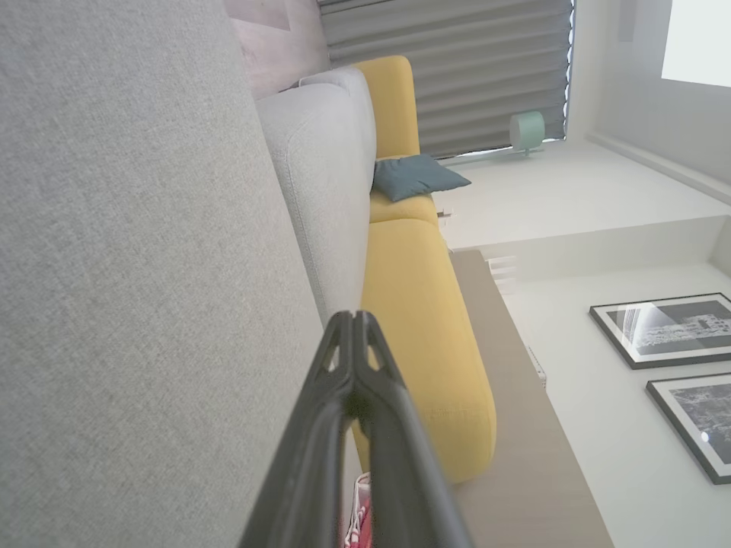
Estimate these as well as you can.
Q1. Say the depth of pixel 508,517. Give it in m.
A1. 0.87

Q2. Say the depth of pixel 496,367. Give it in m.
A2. 1.31

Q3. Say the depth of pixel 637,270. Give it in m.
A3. 2.11

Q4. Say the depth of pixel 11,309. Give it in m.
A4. 0.12

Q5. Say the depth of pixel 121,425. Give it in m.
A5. 0.16

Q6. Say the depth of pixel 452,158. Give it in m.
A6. 3.74

